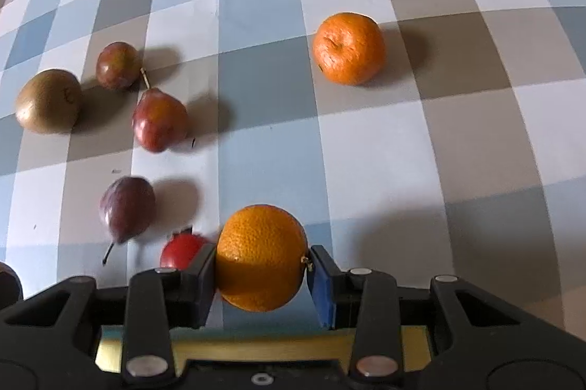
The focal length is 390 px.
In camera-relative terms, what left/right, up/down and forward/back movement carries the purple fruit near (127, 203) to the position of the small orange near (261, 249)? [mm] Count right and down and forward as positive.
[78, 3, -91]

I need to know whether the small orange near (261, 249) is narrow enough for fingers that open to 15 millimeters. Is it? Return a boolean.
false

